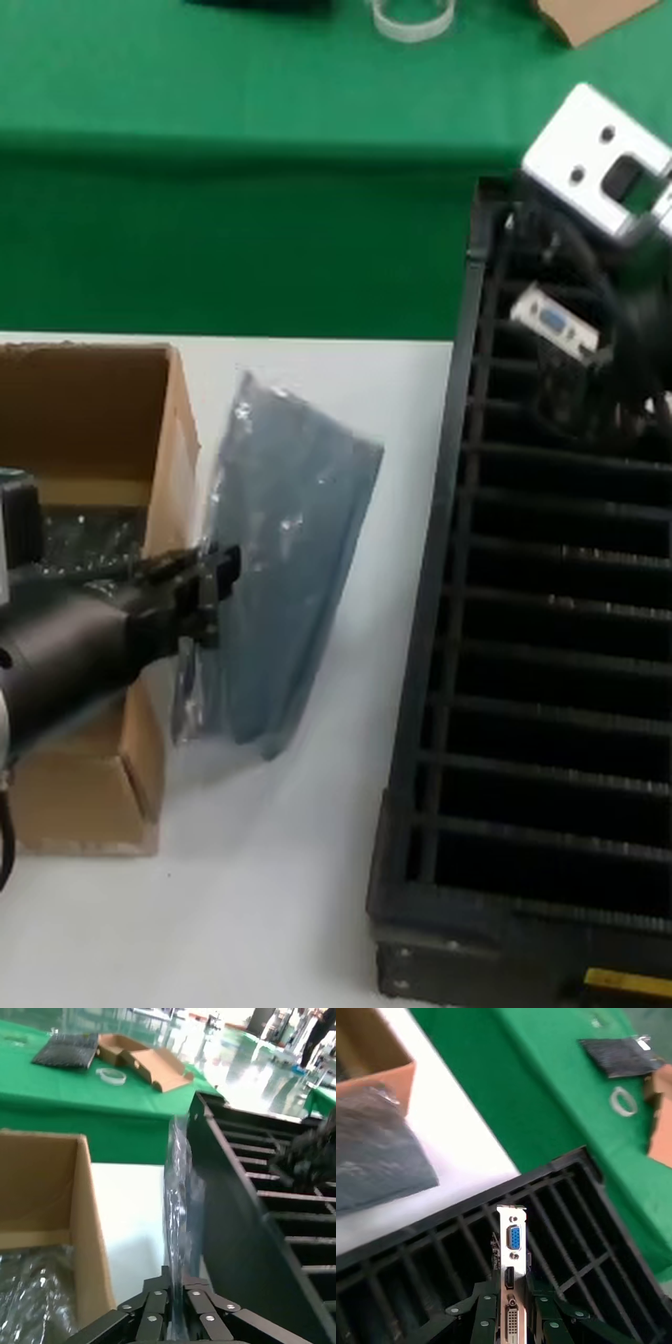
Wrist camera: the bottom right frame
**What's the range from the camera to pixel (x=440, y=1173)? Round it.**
50 cm

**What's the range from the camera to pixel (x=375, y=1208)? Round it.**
43 cm

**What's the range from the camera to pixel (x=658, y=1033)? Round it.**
322 cm

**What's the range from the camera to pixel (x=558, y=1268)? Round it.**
39 cm

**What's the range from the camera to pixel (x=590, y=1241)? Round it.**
43 cm

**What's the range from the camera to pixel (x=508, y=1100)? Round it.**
90 cm

